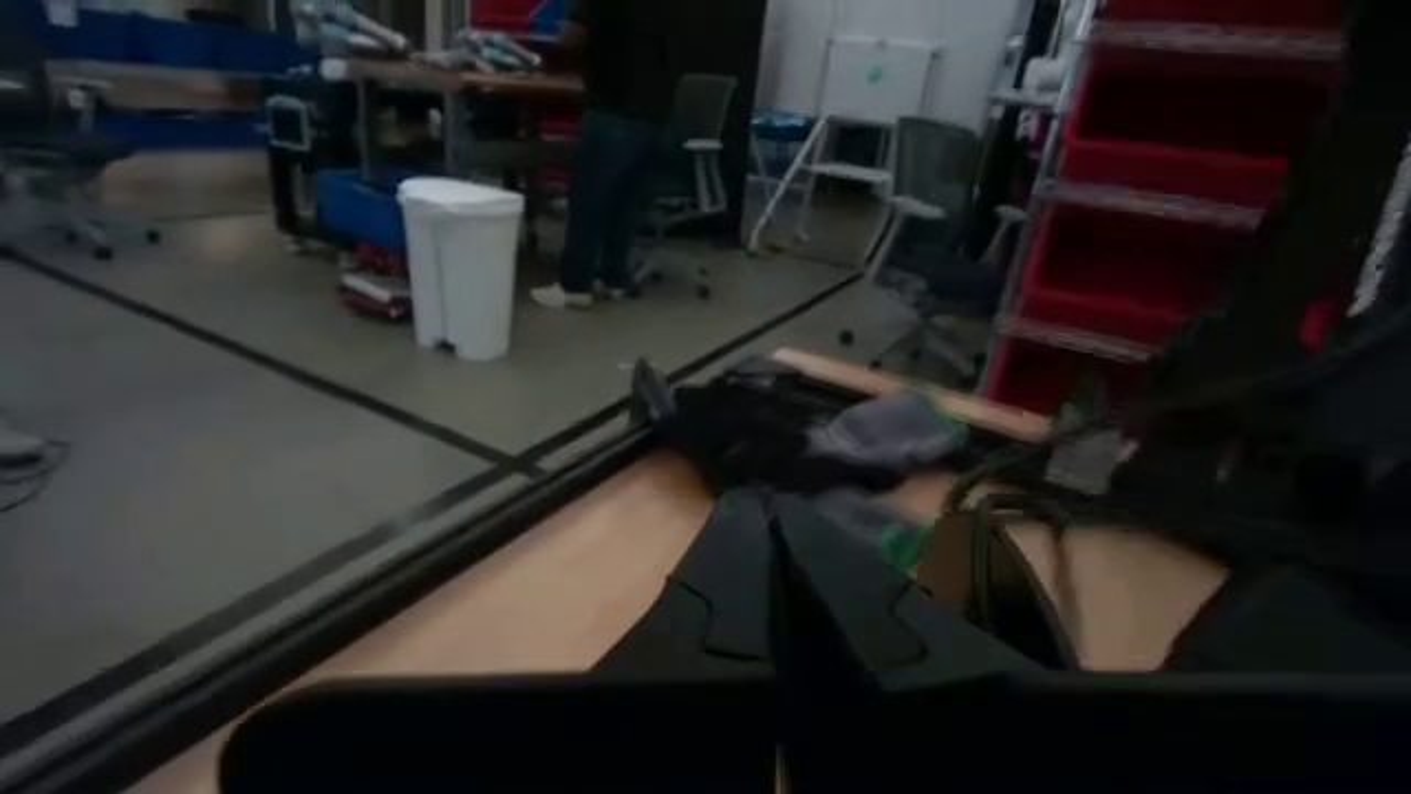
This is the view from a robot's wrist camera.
Physically, the white bin is about 0.59m in length.
The breadth of the white bin is about 0.39m.
